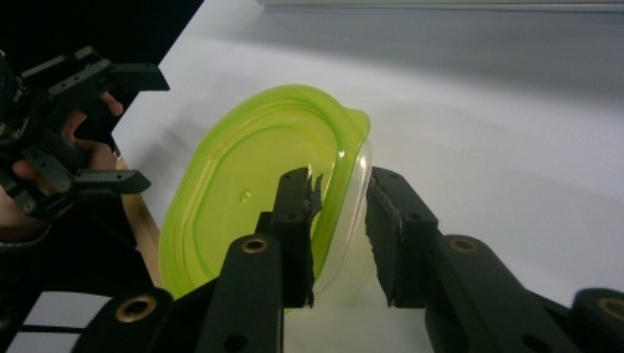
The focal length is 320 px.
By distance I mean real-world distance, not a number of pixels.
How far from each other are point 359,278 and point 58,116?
9.86 inches

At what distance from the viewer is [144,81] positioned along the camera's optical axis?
0.26 meters

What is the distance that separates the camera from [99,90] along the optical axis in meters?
0.25

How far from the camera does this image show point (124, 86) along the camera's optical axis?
10.17 inches

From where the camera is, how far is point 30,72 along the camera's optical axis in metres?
0.24

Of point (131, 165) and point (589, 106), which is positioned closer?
point (589, 106)

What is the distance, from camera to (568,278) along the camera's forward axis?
0.11 metres

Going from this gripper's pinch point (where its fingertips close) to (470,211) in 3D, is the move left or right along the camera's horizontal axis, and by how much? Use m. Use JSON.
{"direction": "right", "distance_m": 0.060}

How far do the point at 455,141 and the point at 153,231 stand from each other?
0.27m

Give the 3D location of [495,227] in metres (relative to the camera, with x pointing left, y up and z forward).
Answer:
(-0.075, -0.021, 0.131)

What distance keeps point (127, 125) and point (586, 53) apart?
48.0 cm

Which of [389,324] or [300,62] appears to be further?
[300,62]

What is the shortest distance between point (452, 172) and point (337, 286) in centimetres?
7.9

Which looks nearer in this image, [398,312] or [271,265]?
[271,265]

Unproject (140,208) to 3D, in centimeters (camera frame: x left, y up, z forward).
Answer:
(18.0, -3.4, 33.6)

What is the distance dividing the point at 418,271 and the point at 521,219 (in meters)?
0.08

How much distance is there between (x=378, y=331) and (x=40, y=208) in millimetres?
224

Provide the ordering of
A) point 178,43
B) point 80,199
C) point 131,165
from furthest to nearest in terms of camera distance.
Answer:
point 178,43 > point 131,165 > point 80,199

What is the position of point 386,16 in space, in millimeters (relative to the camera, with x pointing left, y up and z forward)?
(-51, 110, 219)

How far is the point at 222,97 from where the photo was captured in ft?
1.02

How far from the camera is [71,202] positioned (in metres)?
0.22

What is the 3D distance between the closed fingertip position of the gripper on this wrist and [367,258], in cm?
6.1

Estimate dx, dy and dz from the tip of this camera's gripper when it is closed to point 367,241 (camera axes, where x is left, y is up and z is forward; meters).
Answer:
(-0.019, -0.027, 0.050)

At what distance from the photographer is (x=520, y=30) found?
6.20 inches

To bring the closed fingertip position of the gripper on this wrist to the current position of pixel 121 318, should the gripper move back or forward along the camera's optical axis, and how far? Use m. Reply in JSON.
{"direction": "back", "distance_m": 0.058}

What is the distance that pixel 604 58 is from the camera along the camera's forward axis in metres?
0.13

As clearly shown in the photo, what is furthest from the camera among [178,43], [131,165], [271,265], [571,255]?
[178,43]
